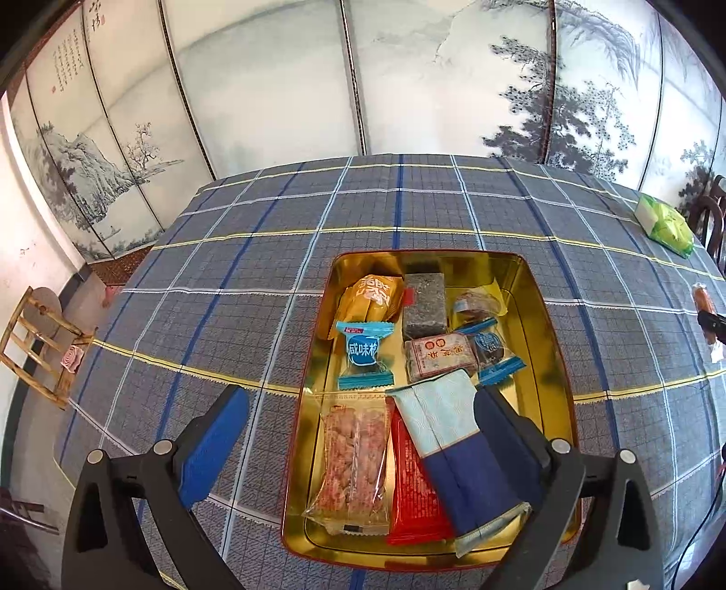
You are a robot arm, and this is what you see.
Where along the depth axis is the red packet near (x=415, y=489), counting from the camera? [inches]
5.9in
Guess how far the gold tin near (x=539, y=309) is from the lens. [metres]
0.191m
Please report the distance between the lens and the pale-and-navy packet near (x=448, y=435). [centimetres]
15.5cm
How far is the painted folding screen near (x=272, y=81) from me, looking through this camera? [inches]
20.2in
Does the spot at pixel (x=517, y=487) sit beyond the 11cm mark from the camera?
No
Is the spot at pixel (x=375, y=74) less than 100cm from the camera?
Yes
